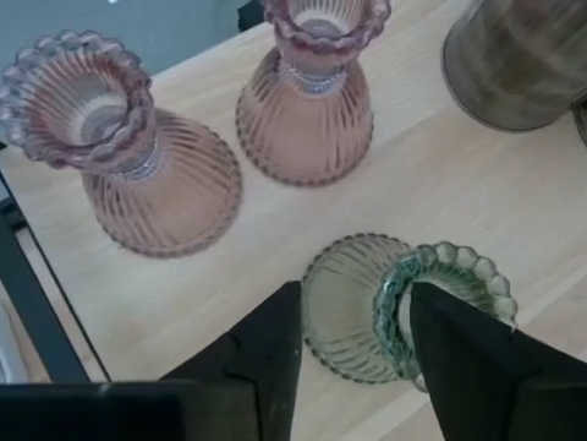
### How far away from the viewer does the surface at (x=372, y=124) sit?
approx. 19.9 centimeters

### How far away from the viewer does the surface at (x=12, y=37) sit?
approx. 128.4 centimeters

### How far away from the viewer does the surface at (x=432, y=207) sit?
approx. 19.6 centimeters

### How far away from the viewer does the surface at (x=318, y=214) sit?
approx. 19.4 centimeters

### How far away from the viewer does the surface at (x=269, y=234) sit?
approx. 19.1 centimeters

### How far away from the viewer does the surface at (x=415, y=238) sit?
approx. 19.3 centimeters

